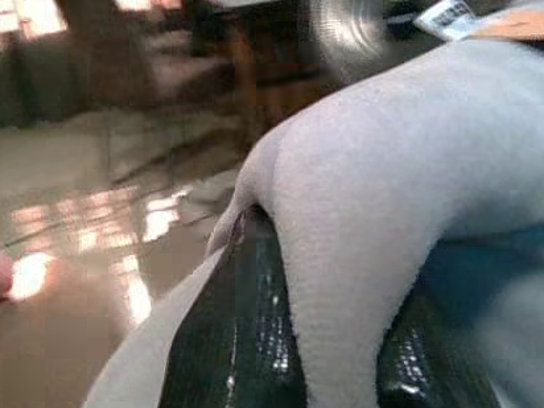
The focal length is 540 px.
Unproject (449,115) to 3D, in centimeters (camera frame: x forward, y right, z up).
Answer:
(7.9, 2.6, 1.3)

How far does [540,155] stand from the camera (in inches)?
3.31

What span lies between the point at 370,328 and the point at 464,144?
0.030 meters

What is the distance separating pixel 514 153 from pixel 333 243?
0.035 meters

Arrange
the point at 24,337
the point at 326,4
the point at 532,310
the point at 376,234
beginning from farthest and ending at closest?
the point at 326,4 > the point at 24,337 > the point at 532,310 > the point at 376,234

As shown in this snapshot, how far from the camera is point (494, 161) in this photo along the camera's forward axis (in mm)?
78

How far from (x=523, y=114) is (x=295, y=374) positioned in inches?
2.26

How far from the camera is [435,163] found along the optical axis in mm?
72

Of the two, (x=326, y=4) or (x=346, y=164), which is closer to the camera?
(x=346, y=164)

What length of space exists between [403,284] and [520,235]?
0.105ft

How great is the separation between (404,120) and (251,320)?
0.114ft

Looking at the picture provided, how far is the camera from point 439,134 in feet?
0.246

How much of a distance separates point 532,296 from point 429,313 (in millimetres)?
32

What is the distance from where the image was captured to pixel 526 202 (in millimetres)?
83

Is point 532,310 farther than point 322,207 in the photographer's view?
Yes

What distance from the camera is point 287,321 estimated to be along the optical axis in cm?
6.3

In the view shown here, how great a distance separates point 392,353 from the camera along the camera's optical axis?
0.207 ft

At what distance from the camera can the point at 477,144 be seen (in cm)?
7.7

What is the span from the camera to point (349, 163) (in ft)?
0.225

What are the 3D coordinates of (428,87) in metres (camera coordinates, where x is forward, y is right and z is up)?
(0.085, 0.025, 0.019)

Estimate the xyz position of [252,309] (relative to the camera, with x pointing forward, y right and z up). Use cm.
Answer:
(6.2, -0.2, -1.2)

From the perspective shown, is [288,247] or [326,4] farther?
[326,4]

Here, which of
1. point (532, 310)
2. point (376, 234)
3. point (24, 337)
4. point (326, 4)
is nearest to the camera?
point (376, 234)
